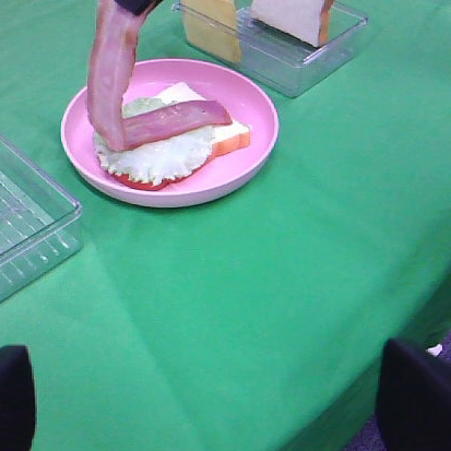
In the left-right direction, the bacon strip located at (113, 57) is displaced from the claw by 0.066 m to the left.
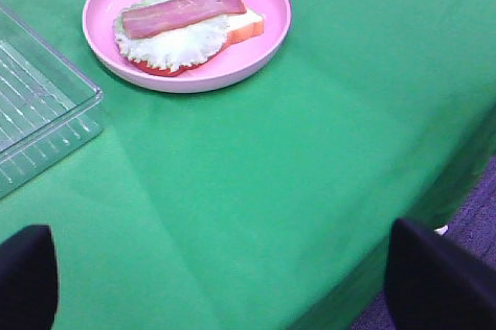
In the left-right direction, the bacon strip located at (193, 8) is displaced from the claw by 0.021 m to the left.
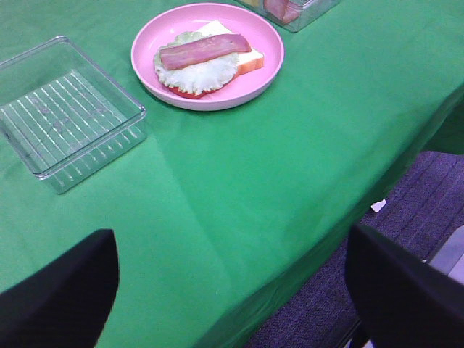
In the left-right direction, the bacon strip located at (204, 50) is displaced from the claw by 0.031 m to the left.
